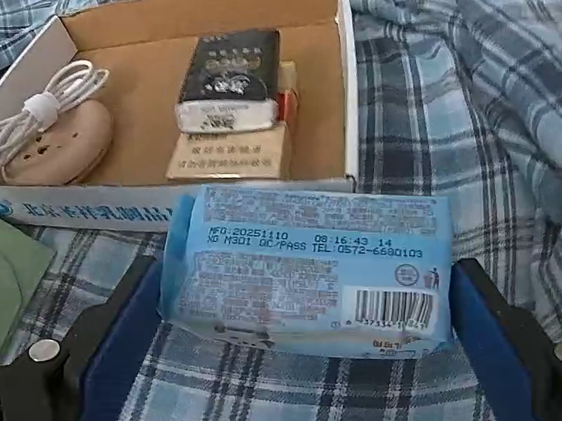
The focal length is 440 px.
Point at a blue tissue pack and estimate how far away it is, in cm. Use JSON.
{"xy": [313, 273], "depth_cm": 10.2}
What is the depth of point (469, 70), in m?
0.25
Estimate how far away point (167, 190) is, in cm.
17.5
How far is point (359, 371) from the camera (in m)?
0.15
